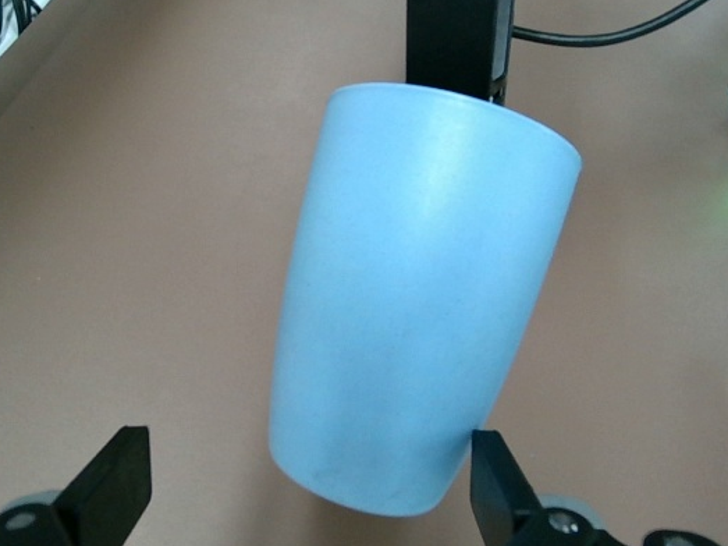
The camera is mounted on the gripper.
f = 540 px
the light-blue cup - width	7 cm
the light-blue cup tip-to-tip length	11 cm
